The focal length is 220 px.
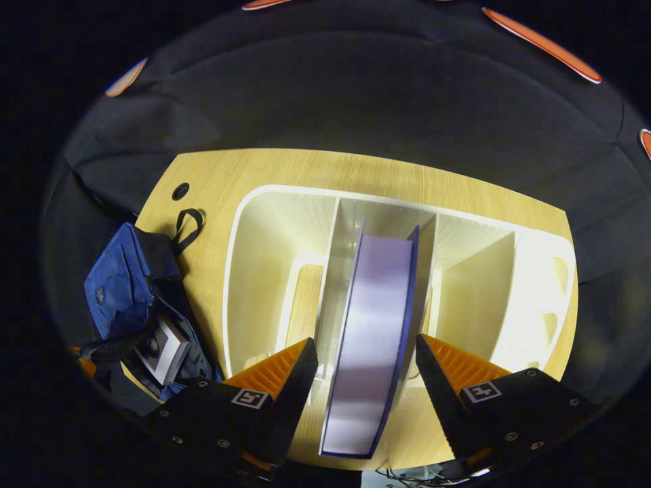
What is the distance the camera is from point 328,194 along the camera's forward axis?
0.564 ft

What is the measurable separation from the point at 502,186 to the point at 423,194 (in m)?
0.207

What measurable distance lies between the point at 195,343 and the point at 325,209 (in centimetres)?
32.6

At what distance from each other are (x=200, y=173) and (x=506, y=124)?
0.622 m

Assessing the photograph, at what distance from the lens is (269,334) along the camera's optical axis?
282 millimetres

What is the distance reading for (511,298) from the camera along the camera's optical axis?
13.6cm

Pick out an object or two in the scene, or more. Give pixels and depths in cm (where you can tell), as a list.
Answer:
- white bookshelf (262, 270): 24.9 cm
- book (371, 338)

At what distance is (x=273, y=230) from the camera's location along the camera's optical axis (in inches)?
9.64

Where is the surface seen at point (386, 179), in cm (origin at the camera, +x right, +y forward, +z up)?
(11.3, 38.4, 14.2)

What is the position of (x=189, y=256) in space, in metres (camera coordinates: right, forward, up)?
(-0.285, 0.384, -0.027)

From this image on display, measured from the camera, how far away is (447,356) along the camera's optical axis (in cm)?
9.2

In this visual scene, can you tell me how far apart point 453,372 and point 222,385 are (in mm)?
111

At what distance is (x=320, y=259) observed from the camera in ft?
1.101

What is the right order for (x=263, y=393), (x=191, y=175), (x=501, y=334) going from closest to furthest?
(x=263, y=393), (x=501, y=334), (x=191, y=175)

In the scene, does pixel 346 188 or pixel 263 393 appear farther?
pixel 346 188

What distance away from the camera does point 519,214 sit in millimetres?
314

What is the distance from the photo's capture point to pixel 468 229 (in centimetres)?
17.1

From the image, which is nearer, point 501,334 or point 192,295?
point 501,334
